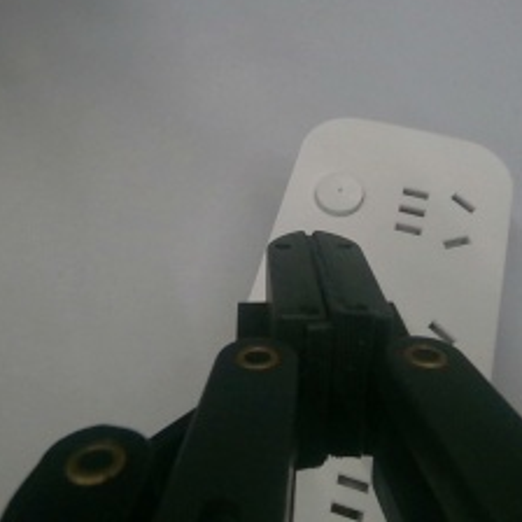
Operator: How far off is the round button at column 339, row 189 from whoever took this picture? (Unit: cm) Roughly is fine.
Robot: Looks like 16 cm.
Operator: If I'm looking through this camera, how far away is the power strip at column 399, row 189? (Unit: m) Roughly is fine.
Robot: It's roughly 0.16 m from the lens.
